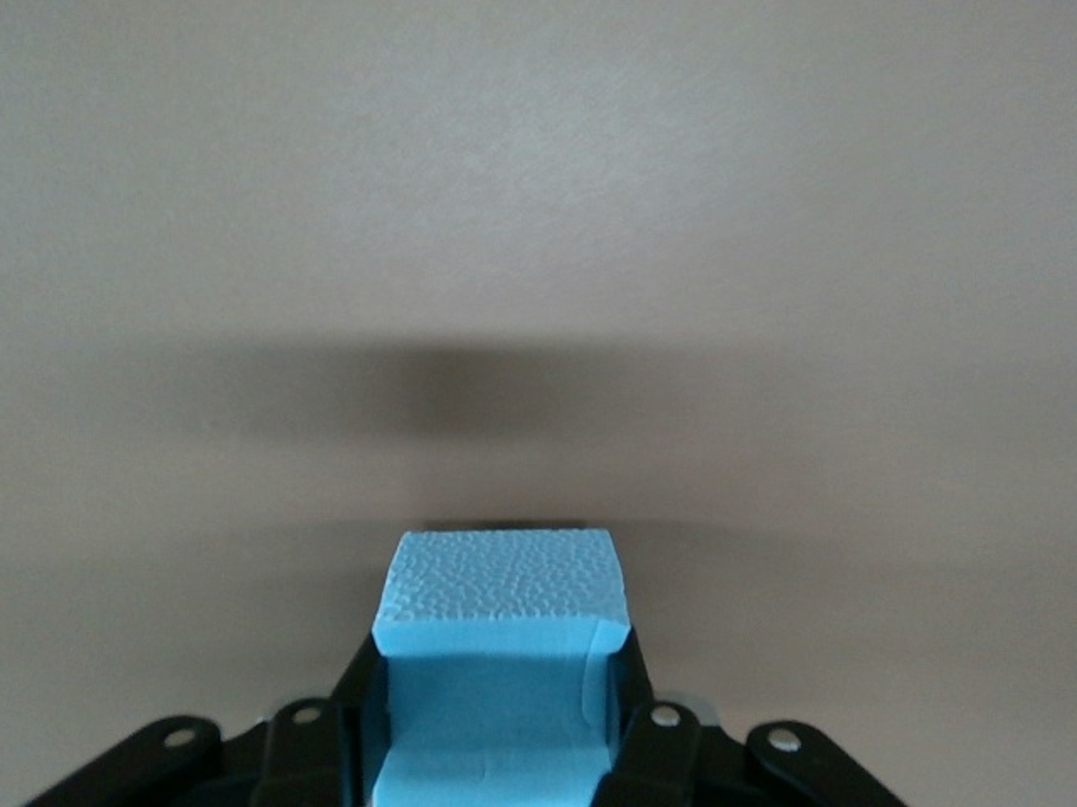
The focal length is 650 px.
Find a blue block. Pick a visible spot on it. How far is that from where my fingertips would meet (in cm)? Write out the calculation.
Where the fingertips would meet: at (502, 657), depth ≈ 16.4 cm
Blue block: at (498, 626), depth ≈ 14.1 cm
Forward = object depth − fingertip depth = 14.1 − 16.4 = -2.3 cm
Right of the fingertips ≈ 0.1 cm
Down from the fingertips ≈ -1.6 cm
Total distance = √(forward² + right² + down²) = √((-2.3)² + 0.1² + (-1.6)²) = 2.8 cm
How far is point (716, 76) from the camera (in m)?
0.18
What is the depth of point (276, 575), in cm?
20.7
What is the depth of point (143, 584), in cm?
20.6
